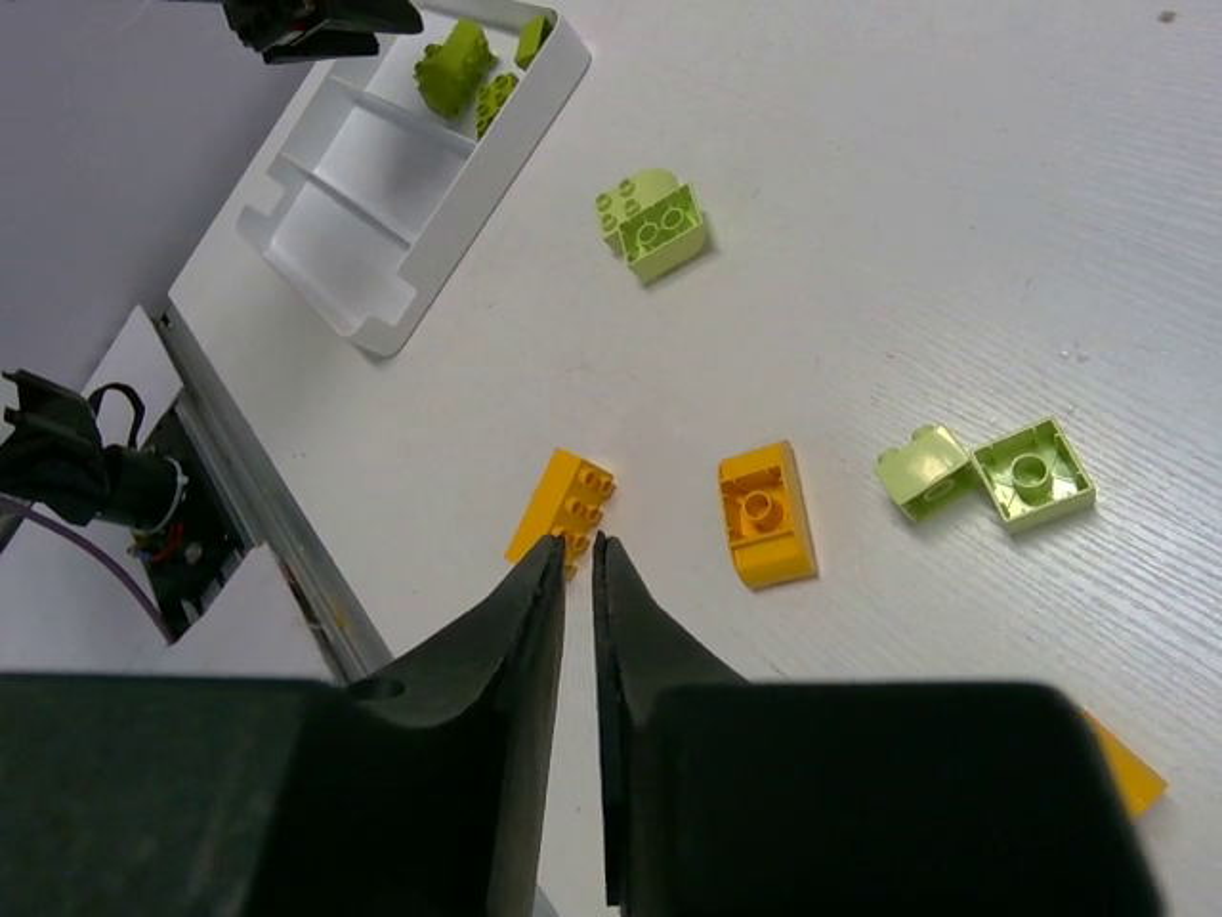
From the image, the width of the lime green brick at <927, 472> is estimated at 32 mm.
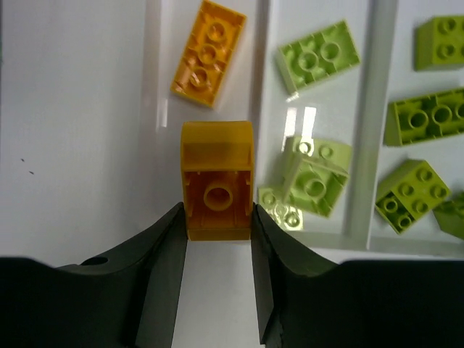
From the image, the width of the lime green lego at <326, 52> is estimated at 30 mm.
